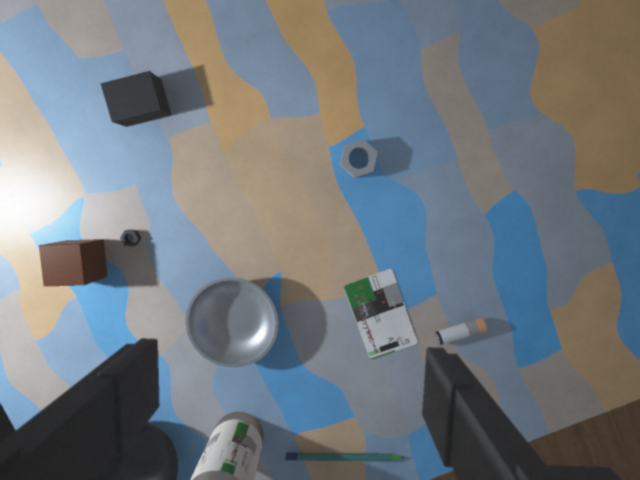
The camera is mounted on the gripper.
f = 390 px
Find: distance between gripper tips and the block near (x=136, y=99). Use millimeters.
326 mm
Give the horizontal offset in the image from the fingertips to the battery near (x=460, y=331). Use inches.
right: 5.9 in
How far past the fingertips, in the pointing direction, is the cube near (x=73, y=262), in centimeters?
22.5 cm
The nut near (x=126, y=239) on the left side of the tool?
yep
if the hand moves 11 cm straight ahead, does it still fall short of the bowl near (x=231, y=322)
yep
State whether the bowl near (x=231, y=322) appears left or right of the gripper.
left
